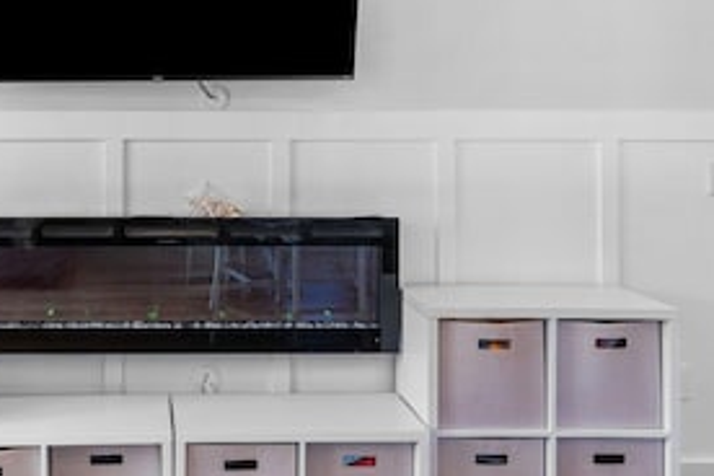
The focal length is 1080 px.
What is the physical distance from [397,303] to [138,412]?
890 mm

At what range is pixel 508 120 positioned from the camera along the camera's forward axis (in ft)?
12.0

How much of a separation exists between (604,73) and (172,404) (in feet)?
5.84

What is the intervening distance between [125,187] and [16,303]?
0.51m

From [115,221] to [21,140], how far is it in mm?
413

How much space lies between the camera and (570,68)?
12.1ft

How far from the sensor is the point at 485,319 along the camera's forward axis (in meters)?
3.29

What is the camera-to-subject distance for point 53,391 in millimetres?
3464

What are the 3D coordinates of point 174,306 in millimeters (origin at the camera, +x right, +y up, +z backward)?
(-587, -222, -3454)

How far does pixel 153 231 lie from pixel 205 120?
41 centimetres

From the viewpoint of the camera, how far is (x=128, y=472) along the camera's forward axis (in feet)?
10.2

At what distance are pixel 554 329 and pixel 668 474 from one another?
1.74ft

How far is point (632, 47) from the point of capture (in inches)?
147

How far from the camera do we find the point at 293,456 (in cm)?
315

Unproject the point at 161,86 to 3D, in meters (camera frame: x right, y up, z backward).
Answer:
(-0.64, 0.49, -3.46)

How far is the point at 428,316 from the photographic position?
323cm

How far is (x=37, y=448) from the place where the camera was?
3008mm

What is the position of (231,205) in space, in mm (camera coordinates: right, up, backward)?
(-404, 103, -3453)
